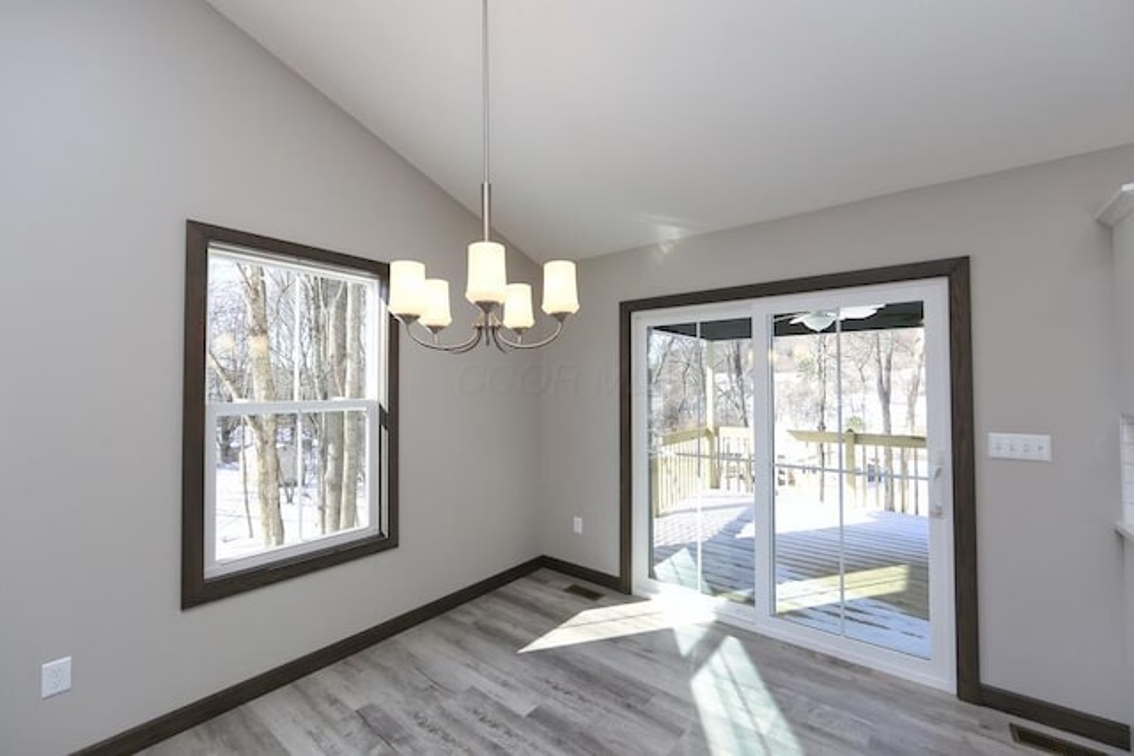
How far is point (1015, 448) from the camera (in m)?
2.195
